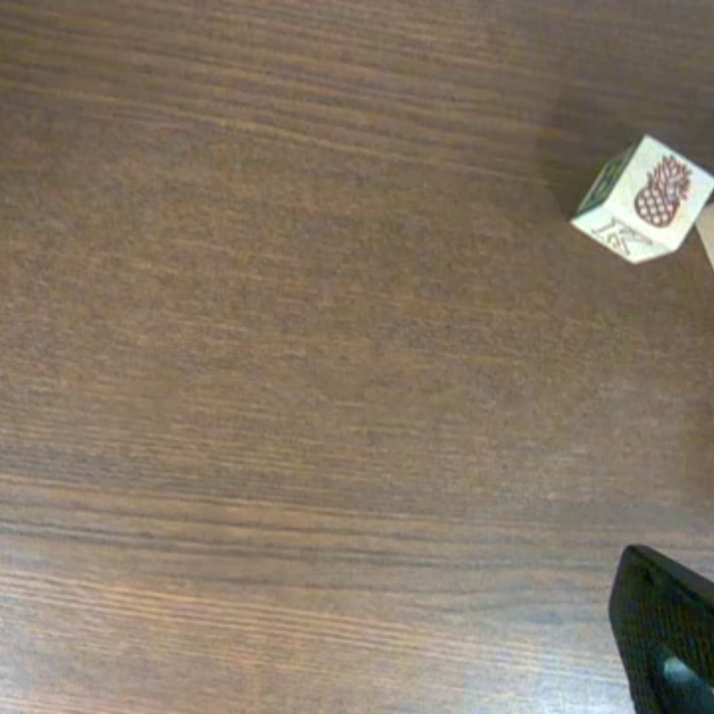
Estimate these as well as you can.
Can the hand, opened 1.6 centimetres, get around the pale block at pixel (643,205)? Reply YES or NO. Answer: NO.
